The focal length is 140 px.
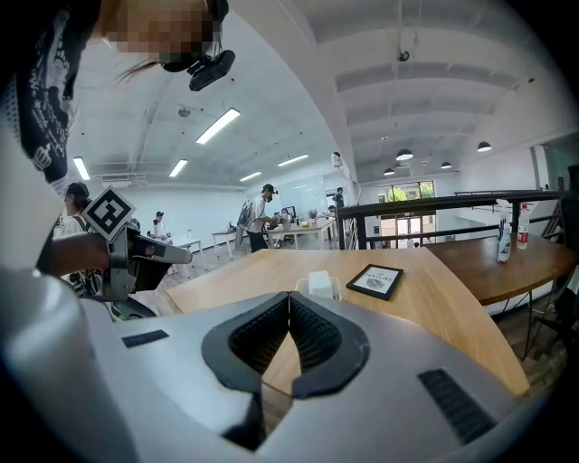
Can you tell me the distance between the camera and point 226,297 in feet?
1.541

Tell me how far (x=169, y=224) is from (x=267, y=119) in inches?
189.19

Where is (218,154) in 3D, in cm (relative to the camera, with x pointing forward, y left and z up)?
(429.6, 265.3, 267.3)

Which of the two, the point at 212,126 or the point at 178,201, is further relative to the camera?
the point at 178,201

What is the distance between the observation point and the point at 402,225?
5.468 m

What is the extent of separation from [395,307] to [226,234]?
4010 millimetres

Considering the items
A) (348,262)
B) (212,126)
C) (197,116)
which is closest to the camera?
(348,262)

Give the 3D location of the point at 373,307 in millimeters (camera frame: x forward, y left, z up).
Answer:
(316, -227, -224)

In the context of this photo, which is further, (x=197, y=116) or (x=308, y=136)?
(x=308, y=136)

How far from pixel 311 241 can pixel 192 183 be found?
16.971ft

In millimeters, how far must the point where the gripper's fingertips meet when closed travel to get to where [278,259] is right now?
766

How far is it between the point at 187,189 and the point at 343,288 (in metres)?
6.277

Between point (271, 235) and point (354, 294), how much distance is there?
1.988 meters

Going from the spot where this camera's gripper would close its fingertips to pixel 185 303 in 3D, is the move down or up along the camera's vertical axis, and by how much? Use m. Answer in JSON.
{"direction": "down", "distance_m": 0.250}

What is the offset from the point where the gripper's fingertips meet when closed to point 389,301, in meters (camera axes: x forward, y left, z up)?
(0.213, -0.291, -0.162)

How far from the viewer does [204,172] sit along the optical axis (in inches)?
199.77

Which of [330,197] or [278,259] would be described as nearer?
[278,259]

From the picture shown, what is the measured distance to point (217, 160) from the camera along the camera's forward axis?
15.385ft

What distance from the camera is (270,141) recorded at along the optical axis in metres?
4.294

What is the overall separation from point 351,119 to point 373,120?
2.275 feet

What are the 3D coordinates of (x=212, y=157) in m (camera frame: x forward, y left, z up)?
(4.415, 2.983, 2.630)

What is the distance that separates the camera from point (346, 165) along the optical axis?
356.7cm

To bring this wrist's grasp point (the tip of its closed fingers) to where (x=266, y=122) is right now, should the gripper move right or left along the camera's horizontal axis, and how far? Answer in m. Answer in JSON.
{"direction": "left", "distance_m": 0.697}

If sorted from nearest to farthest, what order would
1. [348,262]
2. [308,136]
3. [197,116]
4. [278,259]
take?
1. [348,262]
2. [278,259]
3. [197,116]
4. [308,136]

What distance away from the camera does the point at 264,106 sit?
2625 mm

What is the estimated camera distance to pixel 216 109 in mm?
2319

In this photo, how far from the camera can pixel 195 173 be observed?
4816 millimetres
